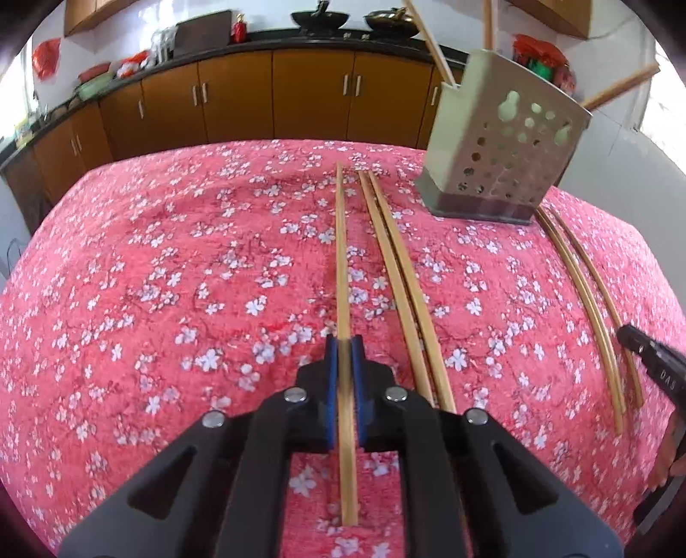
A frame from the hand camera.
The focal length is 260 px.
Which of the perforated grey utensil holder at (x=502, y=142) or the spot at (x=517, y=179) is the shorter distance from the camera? perforated grey utensil holder at (x=502, y=142)
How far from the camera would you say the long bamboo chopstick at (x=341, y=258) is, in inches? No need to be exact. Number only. 6
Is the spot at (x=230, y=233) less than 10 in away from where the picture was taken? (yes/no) Yes.
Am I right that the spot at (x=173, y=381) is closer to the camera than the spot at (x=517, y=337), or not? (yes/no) Yes.
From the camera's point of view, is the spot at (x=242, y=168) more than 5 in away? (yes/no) Yes.
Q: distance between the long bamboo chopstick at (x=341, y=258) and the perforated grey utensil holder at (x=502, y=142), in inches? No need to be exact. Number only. 6
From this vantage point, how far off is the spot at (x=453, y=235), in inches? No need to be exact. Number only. 7
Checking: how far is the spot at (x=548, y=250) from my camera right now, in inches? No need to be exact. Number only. 8
